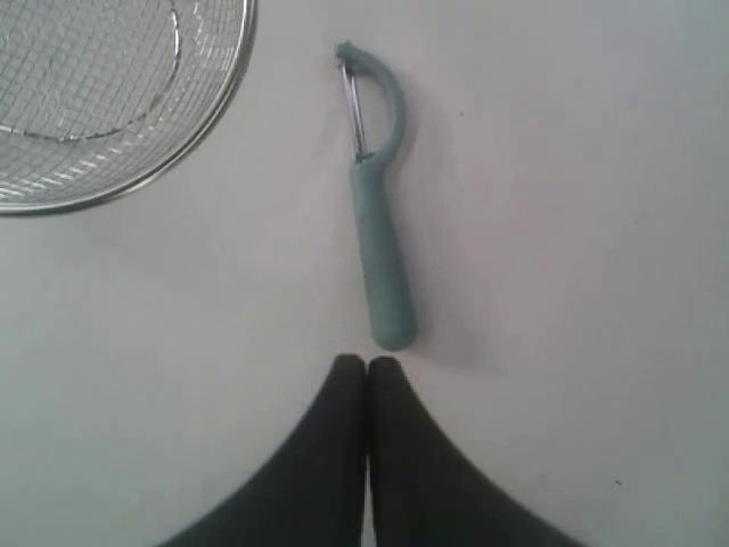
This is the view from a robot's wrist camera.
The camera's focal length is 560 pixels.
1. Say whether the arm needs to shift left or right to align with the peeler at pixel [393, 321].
Right
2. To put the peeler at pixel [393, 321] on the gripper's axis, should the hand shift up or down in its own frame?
Down
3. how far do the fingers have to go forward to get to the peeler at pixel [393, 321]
14.6 cm
